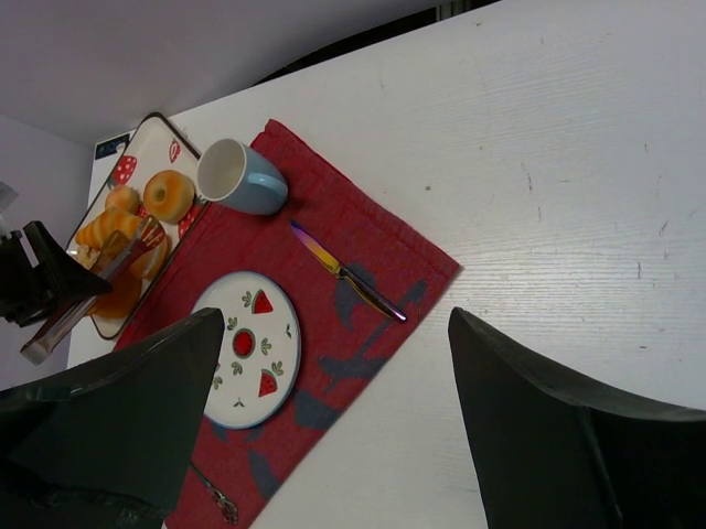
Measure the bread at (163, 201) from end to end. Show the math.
Physical size ≈ 8.2 cm
Edge pixels: (154, 216), (182, 174)
Size in pixels = √((182 - 154)² + (216 - 174)²) = 50 px
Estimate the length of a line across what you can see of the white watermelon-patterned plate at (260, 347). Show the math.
Physical size ≈ 20.2 cm
Edge pixels: (240, 272), (258, 423)
Size in pixels = √((258 - 240)² + (423 - 272)²) = 152 px
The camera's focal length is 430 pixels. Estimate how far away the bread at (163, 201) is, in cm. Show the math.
Depth = focal length × physical size / size in pixels = 430 × 8.2 / 50 = 70.5 cm
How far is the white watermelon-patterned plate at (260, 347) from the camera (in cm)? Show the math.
Depth = focal length × physical size / size in pixels = 430 × 20.2 / 152 = 57.1 cm
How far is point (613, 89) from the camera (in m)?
0.425
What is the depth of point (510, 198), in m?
0.457
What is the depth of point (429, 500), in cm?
44.4
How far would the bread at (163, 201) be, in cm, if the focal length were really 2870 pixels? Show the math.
Depth = focal length × physical size / size in pixels = 2870 × 8.2 / 50 = 470.7 cm
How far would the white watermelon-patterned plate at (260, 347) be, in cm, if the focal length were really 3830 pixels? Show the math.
Depth = focal length × physical size / size in pixels = 3830 × 20.2 / 152 = 509.0 cm
